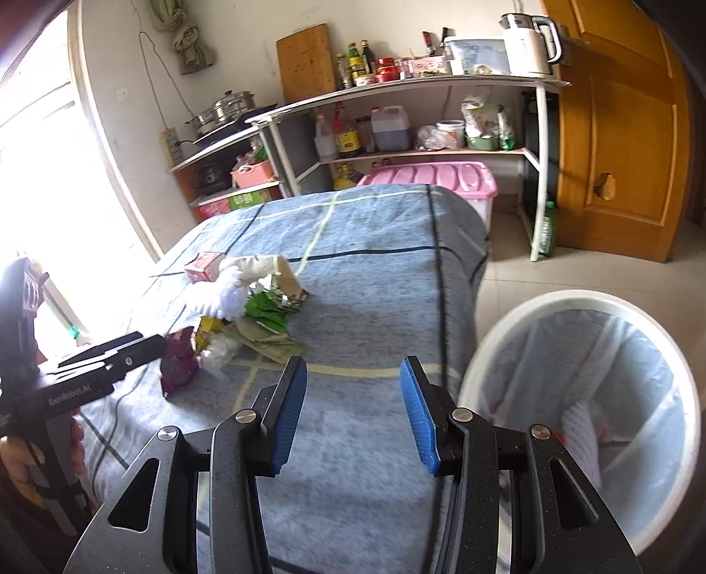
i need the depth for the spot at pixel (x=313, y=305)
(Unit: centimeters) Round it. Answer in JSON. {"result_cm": 26}
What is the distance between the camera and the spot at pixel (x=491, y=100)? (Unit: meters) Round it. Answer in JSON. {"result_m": 0.76}
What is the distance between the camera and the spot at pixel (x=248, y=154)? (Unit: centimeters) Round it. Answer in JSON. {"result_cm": 106}
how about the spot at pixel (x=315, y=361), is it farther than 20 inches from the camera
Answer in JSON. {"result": false}
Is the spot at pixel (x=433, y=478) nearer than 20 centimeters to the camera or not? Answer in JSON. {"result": true}
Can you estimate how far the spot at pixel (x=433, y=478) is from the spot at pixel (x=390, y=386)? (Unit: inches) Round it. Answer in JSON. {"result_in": 3}
